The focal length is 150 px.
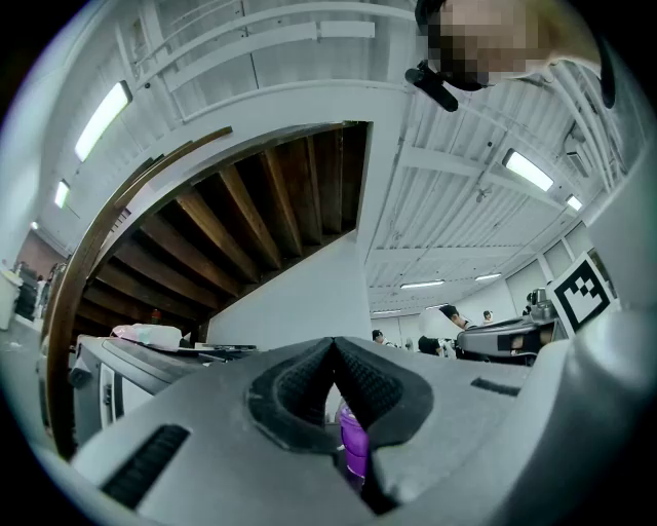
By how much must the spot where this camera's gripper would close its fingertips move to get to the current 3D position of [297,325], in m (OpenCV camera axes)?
(-0.343, 0.592, 1.355)

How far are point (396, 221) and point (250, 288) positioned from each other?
2038 mm

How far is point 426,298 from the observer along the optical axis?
547.9 centimetres

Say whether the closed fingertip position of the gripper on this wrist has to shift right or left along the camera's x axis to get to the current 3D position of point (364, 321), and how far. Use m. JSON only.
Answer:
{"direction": "right", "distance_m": 0.345}

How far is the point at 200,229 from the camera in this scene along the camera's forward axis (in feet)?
2.634

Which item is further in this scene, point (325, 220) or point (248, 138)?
point (325, 220)

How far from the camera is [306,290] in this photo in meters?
1.638

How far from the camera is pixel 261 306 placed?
1538 mm

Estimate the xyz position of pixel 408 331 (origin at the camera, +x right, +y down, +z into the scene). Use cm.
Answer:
(305.9, 279.5, 544.8)

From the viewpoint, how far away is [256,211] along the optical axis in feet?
3.519

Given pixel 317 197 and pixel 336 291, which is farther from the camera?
pixel 336 291

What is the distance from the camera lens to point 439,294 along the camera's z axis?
17.111 ft

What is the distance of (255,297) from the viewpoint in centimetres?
158.0

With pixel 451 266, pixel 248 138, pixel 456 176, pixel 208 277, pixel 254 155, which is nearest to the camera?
pixel 254 155

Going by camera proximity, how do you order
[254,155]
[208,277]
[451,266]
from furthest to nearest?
1. [451,266]
2. [208,277]
3. [254,155]

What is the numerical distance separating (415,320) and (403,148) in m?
6.326

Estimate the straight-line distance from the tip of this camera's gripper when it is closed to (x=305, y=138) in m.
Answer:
1.084

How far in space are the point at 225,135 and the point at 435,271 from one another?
4585 millimetres

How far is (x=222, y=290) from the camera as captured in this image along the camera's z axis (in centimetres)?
137.5

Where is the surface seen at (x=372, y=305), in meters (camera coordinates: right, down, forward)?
(1.494, 1.620, 5.364)

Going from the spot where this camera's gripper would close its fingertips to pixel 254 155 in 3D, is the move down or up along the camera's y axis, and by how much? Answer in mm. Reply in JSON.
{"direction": "up", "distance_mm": 663}

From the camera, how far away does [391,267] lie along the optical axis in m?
3.255

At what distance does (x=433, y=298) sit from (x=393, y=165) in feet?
20.081

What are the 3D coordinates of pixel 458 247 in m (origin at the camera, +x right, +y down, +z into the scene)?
(2.592, -0.279, 2.620)

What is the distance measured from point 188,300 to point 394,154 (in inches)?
89.56

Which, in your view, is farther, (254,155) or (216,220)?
(216,220)

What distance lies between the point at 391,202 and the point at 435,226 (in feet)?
4.046
